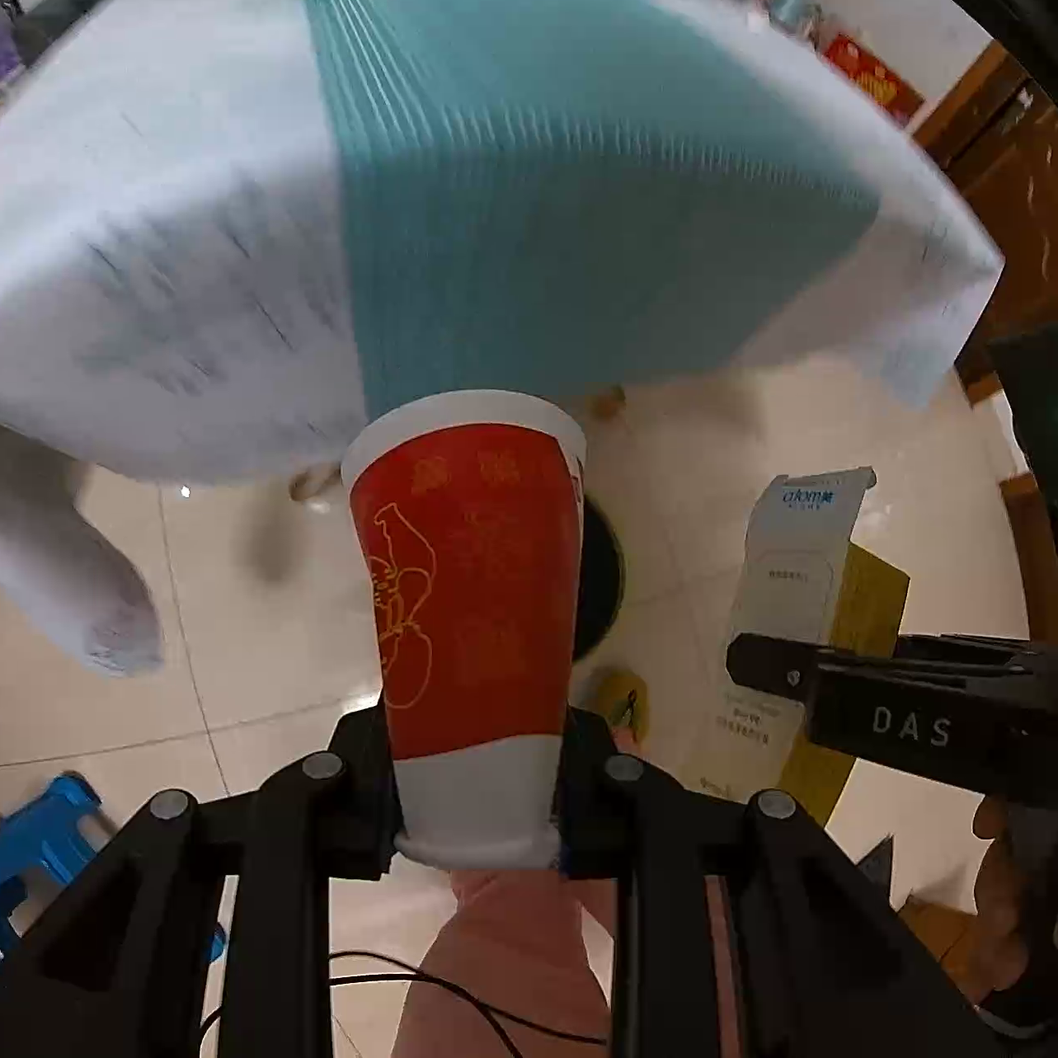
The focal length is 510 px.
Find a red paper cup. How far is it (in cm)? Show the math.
Location: (463, 486)
Opposite edges: (377, 629), (573, 629)
Size in pixels = 573 - 377 = 196 px
Actual size ~ 3.4 cm
Distance from the camera = focal length * actual size / size in pixels = 510 * 3.4 / 196 = 8.8 cm
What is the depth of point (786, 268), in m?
0.180
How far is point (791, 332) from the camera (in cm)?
25.3
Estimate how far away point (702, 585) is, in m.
0.763
